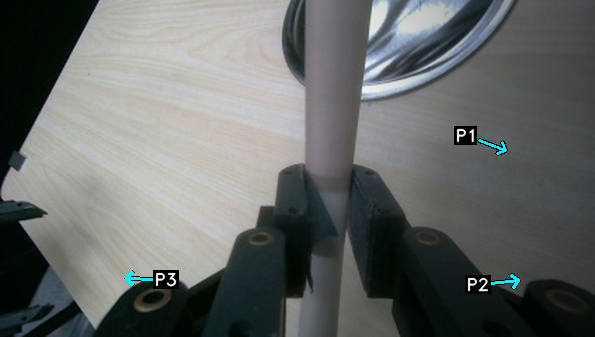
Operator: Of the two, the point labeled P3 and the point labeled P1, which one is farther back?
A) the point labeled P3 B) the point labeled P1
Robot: A
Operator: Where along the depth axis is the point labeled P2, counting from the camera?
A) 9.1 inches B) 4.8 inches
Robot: B
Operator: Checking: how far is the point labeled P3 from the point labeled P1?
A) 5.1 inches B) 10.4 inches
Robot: B
